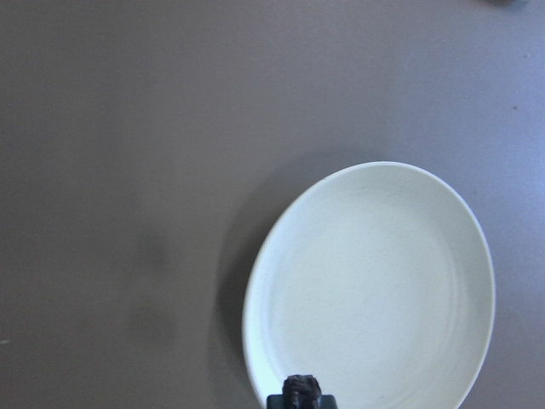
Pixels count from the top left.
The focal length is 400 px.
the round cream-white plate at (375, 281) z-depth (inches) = 11.4
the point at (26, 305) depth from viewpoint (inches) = 8.6
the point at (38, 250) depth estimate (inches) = 8.7
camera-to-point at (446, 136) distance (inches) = 12.7
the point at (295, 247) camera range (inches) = 10.4
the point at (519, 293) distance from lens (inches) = 13.5
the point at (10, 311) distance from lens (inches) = 8.5
